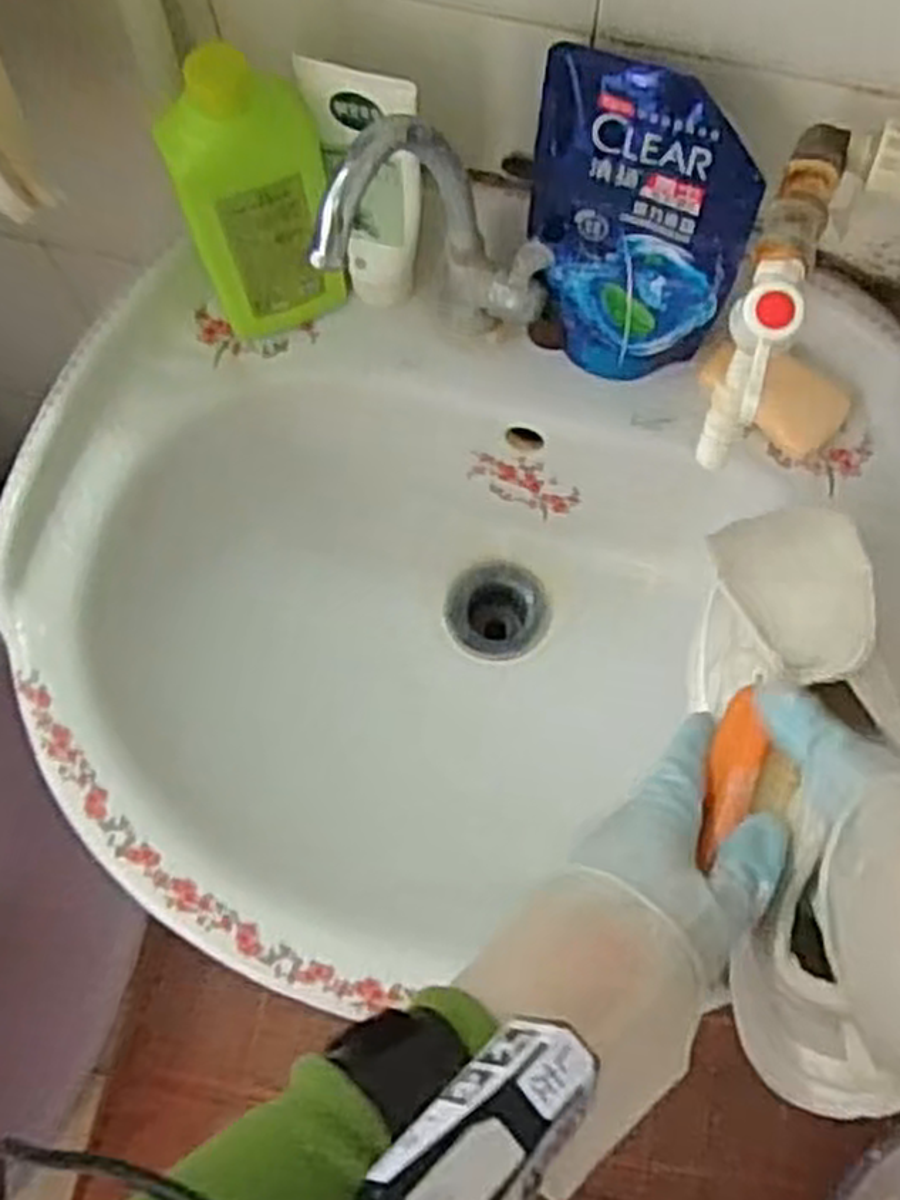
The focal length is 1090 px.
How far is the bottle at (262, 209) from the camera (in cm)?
56.4
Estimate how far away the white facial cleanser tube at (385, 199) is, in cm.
57.8
